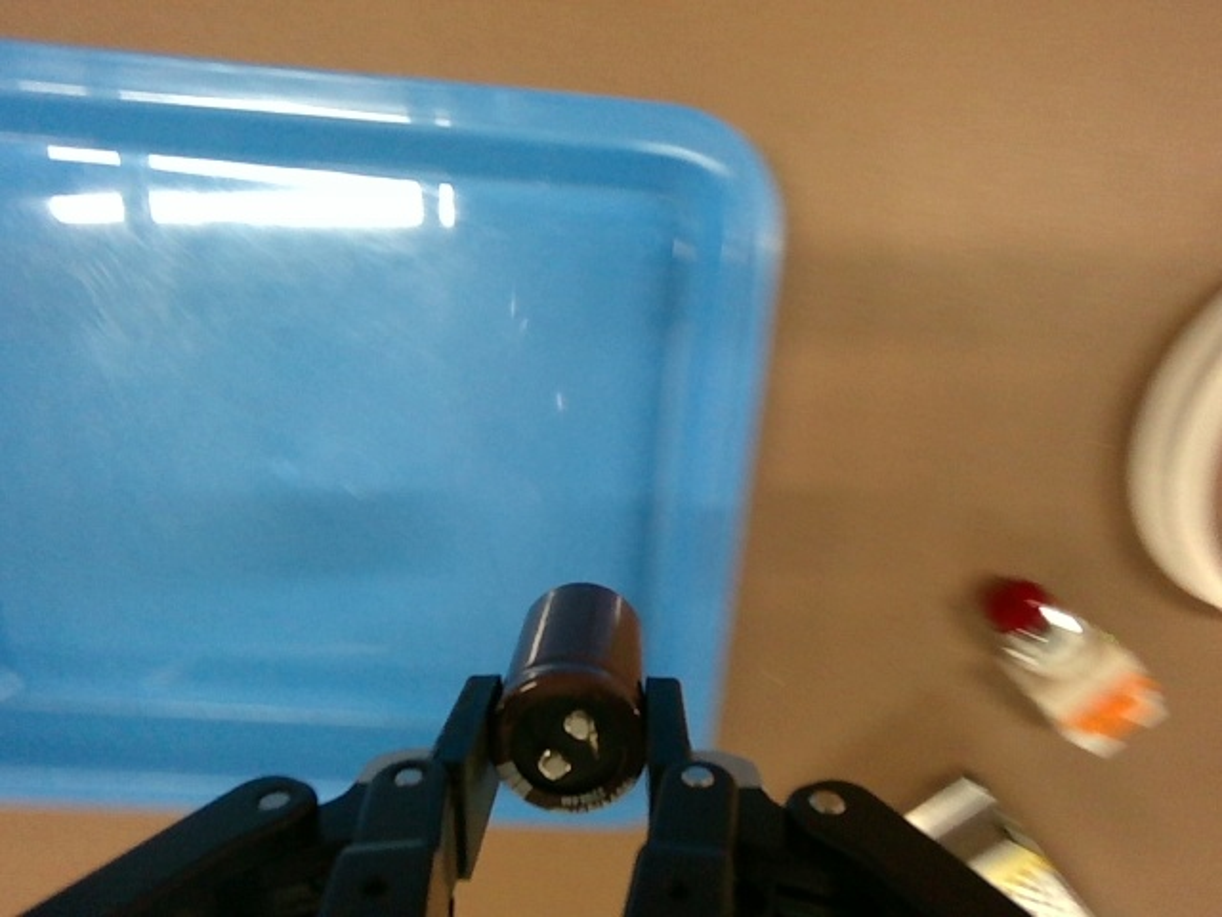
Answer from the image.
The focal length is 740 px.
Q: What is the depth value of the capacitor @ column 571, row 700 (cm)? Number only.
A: 13.5
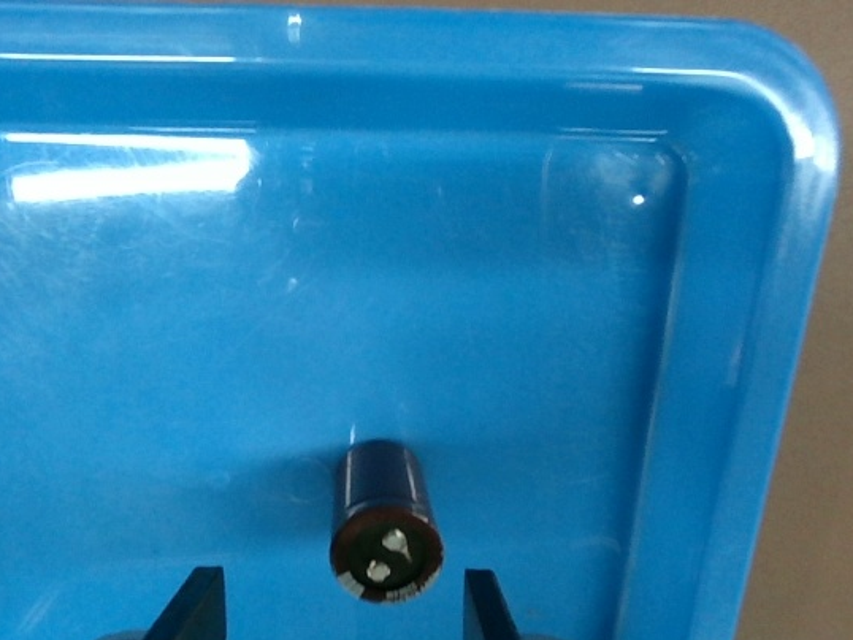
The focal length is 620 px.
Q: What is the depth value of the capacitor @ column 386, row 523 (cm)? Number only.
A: 15.5
